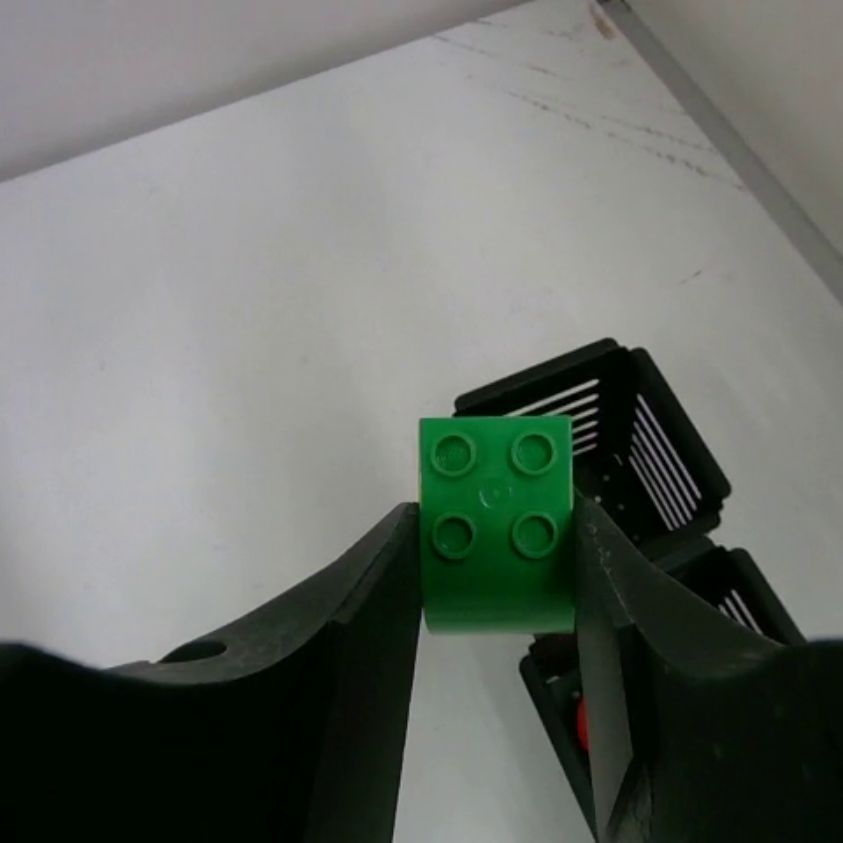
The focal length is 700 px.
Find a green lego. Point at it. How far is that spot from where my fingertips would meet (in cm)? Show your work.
Where the fingertips would meet: at (500, 516), depth ≈ 14.9 cm
Green lego: at (496, 518), depth ≈ 13.9 cm
Forward = object depth - fingertip depth = 13.9 - 14.9 = -1.0 cm
Right of the fingertips ≈ -0.1 cm
Down from the fingertips ≈ -0.1 cm
Total distance = sqrt(forward^2 + right^2 + down^2) = sqrt((-1.0)^2 + (-0.1)^2 + (-0.1)^2) = 1.0 cm
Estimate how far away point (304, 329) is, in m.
0.419
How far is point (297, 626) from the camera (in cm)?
8.3
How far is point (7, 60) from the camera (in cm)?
44.7
